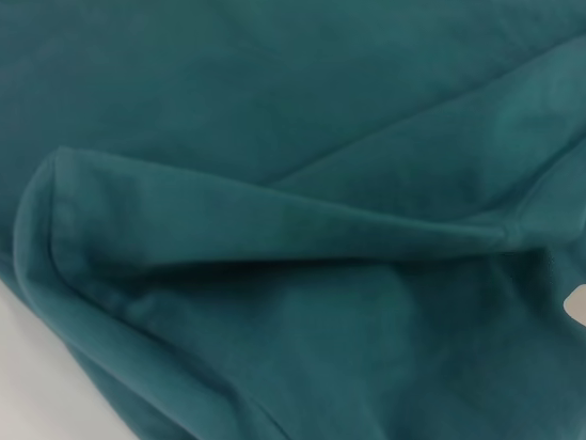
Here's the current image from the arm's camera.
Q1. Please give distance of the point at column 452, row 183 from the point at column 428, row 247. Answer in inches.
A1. About 1.5 inches

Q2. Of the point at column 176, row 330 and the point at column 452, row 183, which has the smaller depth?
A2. The point at column 176, row 330

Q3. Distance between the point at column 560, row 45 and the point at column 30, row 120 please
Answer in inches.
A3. About 10.3 inches

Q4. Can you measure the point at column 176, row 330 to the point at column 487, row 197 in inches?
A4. About 5.8 inches

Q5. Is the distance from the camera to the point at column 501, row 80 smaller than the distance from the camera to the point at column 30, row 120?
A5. No

